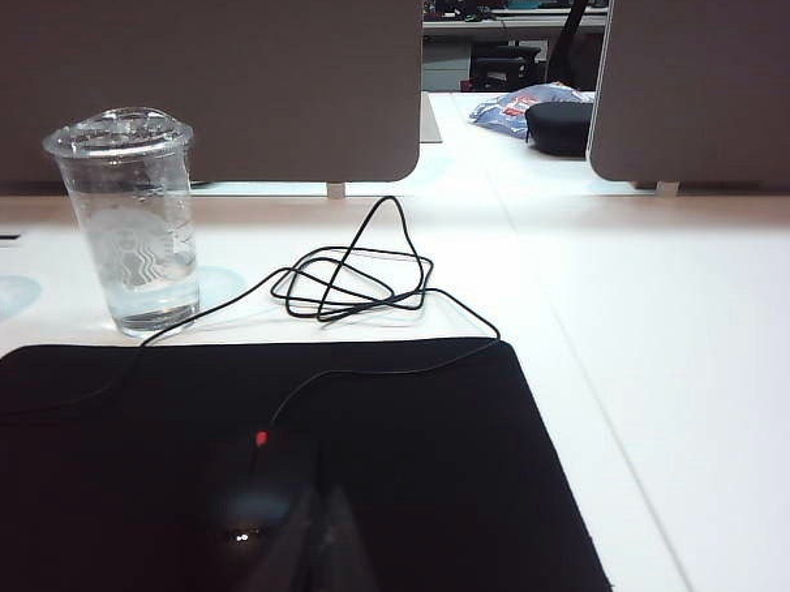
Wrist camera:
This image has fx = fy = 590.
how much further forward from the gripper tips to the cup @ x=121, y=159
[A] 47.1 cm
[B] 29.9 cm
[B] 29.9 cm
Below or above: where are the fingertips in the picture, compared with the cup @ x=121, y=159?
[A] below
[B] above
[A] below
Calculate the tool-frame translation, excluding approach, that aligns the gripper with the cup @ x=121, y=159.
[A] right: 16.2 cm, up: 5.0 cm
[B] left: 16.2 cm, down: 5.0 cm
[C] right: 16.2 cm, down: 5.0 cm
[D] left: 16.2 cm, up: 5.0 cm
[B] left: 16.2 cm, down: 5.0 cm
